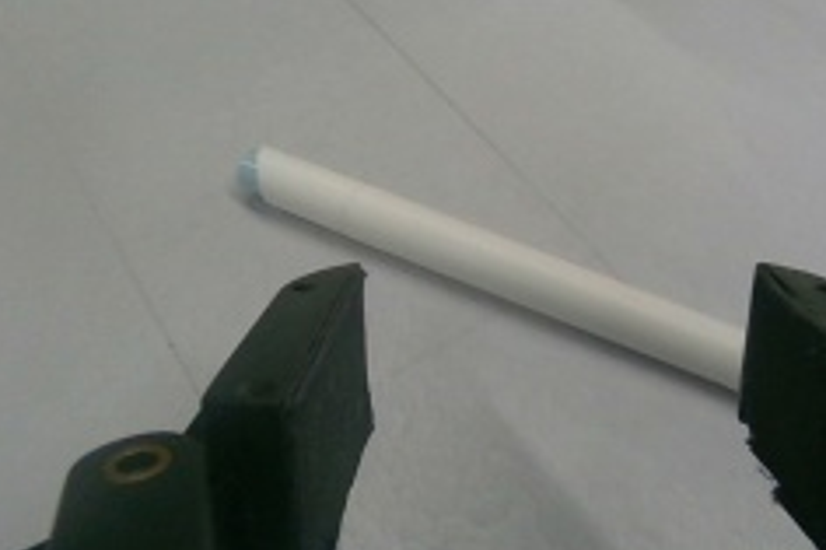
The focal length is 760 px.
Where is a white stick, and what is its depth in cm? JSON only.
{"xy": [484, 260], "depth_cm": 16.8}
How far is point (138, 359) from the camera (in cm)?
15.8
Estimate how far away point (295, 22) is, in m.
0.22
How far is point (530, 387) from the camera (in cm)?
16.2
